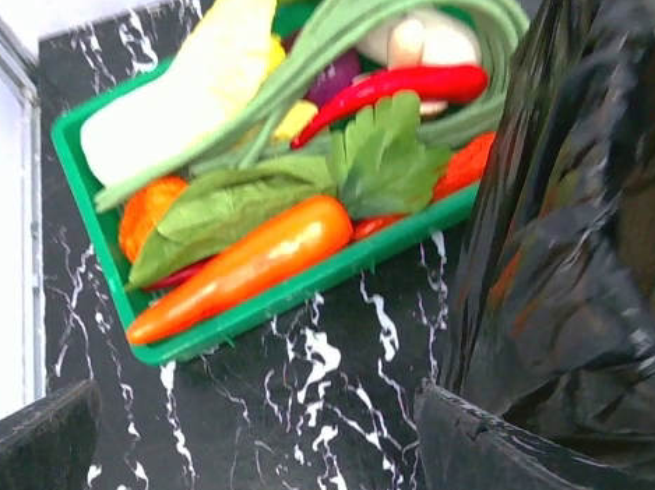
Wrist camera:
Q: Quick one: lateral offset from the jaws to the black trash bag at (580, 292)? Report lengths in inches. Round it. Write numbers in words.
A: right: three inches
Q: Depth of the black trash bag at (580, 292) from the viewer? Report lengths in inches. Round it. Write numbers in words.
A: five inches
